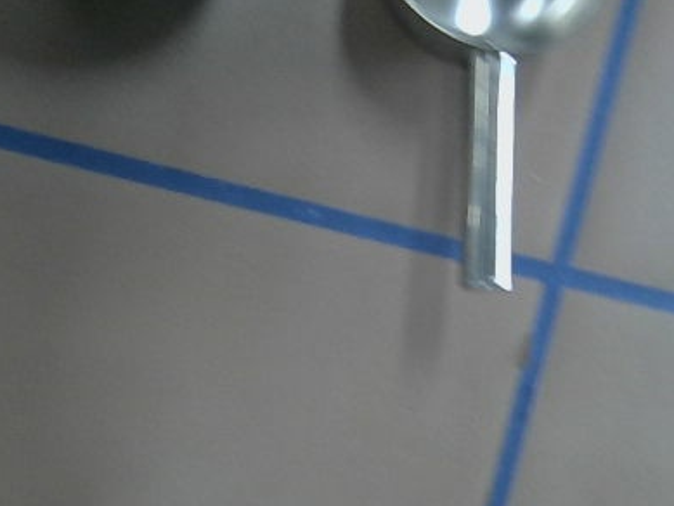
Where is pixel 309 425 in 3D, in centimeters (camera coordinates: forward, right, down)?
(35.3, -1.2, 7.7)

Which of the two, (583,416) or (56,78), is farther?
(583,416)

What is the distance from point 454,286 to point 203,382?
0.398 feet

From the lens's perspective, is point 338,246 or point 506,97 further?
point 338,246

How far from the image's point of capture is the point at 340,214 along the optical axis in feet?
1.173

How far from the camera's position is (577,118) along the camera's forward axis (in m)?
0.380

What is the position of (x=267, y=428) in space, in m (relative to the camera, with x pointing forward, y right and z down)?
(0.349, -0.031, 0.078)

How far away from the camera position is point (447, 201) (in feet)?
1.205

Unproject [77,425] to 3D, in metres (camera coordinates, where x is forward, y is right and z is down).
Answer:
(0.334, -0.110, 0.073)

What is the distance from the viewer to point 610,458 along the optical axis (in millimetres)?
382

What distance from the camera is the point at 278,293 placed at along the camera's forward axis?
1.153ft

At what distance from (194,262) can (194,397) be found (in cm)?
5.9

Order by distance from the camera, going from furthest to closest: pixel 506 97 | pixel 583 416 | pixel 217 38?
pixel 583 416
pixel 217 38
pixel 506 97

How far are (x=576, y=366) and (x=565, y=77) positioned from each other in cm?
13.5

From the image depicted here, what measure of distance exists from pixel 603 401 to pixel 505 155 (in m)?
0.140

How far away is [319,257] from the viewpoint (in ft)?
1.166

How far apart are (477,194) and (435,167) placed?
0.053 metres

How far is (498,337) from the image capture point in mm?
371

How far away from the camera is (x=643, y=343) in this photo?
0.386 metres

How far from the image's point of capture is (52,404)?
0.332 metres

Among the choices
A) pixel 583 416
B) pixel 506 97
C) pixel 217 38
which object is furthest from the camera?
pixel 583 416

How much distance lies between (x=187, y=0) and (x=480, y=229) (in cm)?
15.7

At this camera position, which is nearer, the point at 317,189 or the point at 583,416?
the point at 317,189
